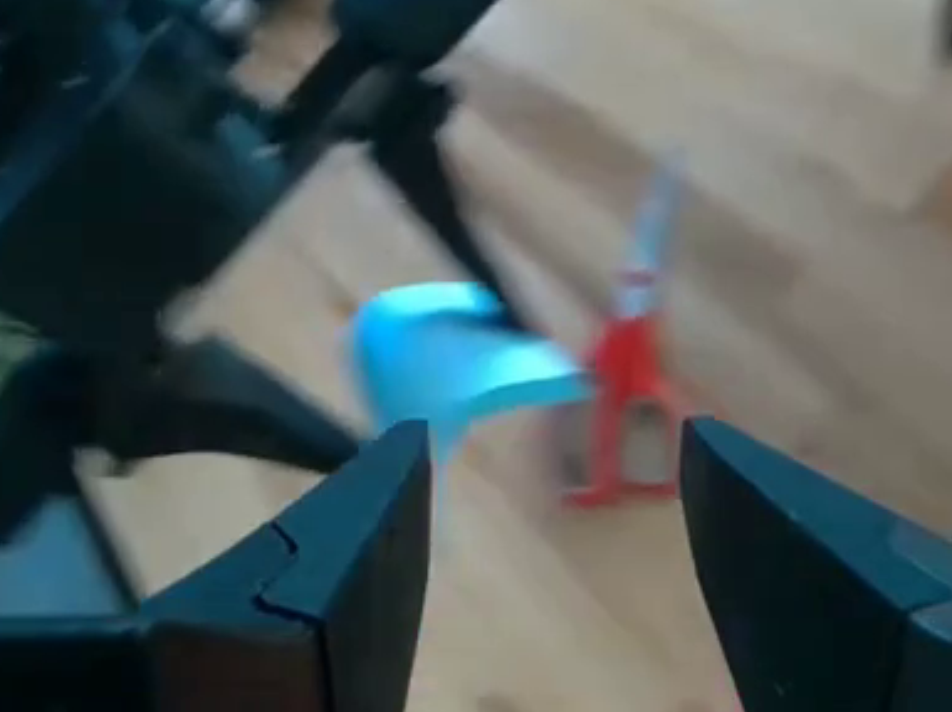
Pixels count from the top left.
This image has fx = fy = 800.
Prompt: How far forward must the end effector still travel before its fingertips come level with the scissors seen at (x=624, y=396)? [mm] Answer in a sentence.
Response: The scissors seen at (x=624, y=396) lies ahead of the gripper tips, along the gripper axis, by 261 millimetres.

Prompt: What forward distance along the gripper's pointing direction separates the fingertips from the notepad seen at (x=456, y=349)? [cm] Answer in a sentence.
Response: In the gripper's forward direction, the gap from the tips to the notepad seen at (x=456, y=349) measures 10.4 centimetres.

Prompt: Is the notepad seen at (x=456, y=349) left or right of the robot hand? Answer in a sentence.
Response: Relative to my fingers, the notepad seen at (x=456, y=349) is on my left.

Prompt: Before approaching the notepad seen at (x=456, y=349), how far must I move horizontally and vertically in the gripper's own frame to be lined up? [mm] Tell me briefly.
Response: It's 21 millimetres left and 29 millimetres down.

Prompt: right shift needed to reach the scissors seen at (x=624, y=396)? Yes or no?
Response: yes

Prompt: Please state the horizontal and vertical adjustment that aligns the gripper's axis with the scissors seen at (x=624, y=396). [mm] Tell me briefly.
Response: You'd move 54 millimetres right and 122 millimetres down.

